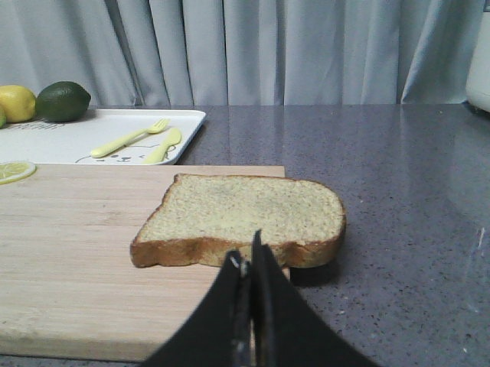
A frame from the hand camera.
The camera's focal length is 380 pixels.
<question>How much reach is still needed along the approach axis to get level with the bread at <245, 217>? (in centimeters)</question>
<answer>Estimated 14.4cm.</answer>
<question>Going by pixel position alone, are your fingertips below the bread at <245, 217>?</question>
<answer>Yes.</answer>
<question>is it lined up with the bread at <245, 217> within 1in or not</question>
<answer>No.</answer>
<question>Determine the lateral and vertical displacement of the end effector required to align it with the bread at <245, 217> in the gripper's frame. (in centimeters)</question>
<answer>Go 0.2cm left and 5.3cm down.</answer>
